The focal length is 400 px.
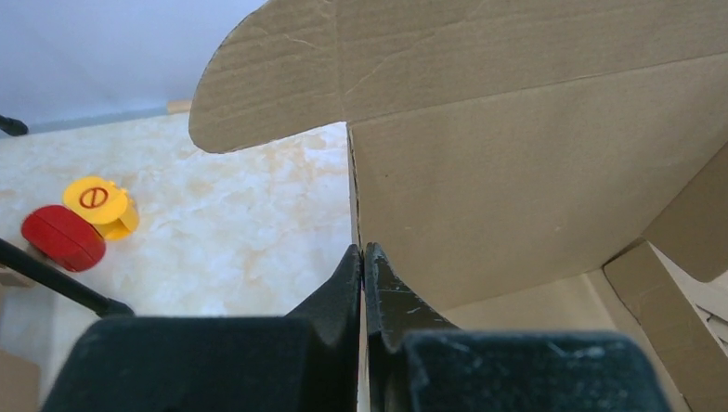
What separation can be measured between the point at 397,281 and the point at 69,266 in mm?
362

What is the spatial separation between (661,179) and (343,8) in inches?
10.46

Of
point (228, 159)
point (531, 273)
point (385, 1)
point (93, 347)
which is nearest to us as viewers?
point (93, 347)

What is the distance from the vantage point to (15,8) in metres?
0.36

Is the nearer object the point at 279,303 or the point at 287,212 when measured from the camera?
the point at 279,303

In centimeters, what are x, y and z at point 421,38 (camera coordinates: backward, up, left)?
(-12.7, 5.4, -1.8)

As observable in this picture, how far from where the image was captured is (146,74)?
45.9 cm

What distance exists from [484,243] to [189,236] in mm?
277

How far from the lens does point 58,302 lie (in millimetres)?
344

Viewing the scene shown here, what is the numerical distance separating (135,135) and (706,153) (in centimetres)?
52.3

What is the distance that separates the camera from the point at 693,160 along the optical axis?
25.8 cm

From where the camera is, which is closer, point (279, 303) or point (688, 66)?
point (688, 66)

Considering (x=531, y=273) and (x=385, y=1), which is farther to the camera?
(x=531, y=273)

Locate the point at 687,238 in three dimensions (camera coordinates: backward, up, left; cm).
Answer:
(-29.9, -2.5, -24.5)

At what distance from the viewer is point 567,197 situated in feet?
0.84

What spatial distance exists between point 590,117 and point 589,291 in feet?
0.86

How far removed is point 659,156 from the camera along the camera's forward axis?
243 millimetres

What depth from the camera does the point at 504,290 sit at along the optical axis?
0.38 m

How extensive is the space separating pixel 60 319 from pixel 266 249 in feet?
0.58

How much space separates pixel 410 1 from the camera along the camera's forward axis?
11.6 cm

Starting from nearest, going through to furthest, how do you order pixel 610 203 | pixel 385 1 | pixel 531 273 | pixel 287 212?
1. pixel 385 1
2. pixel 610 203
3. pixel 531 273
4. pixel 287 212

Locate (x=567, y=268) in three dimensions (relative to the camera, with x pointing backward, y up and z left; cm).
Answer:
(-37.5, -5.9, -19.2)

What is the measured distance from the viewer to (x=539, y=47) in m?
0.14
